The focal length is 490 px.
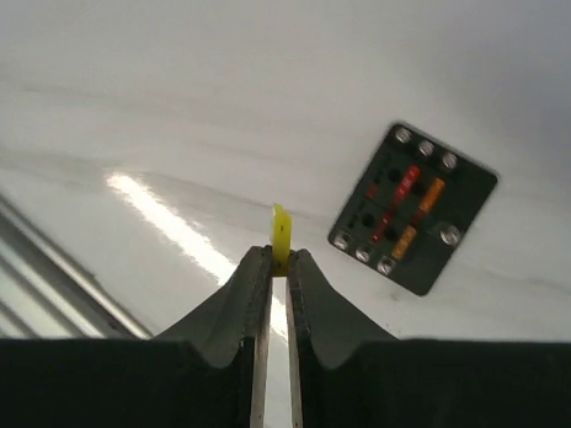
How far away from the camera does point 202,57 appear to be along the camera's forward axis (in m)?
0.32

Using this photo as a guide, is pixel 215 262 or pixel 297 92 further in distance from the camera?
pixel 215 262

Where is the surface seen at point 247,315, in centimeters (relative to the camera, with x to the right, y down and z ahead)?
(-0.7, 1.9, 9.1)

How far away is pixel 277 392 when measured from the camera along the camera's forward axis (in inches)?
4.61

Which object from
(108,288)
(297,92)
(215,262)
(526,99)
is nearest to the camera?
(526,99)

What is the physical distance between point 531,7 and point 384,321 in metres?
0.20

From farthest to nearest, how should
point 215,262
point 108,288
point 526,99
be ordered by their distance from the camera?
point 108,288
point 215,262
point 526,99

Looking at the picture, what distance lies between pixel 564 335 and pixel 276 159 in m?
0.20

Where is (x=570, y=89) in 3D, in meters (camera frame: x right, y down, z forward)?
(0.160, -0.070, 0.267)

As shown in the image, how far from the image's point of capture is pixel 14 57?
353 mm

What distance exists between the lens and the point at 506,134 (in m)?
0.28

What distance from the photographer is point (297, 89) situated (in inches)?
11.97

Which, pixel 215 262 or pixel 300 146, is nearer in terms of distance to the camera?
pixel 300 146

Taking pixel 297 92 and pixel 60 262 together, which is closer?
pixel 297 92

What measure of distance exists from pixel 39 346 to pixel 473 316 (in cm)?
29.6

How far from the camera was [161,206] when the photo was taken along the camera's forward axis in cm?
33.6

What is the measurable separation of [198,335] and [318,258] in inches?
9.26

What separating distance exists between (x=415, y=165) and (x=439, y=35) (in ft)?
0.26

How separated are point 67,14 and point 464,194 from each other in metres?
0.30

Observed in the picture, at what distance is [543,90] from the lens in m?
0.27

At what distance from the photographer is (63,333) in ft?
1.21

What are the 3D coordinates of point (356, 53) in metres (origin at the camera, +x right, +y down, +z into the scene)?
(0.043, -0.098, 0.293)

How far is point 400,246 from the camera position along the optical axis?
28.3 cm
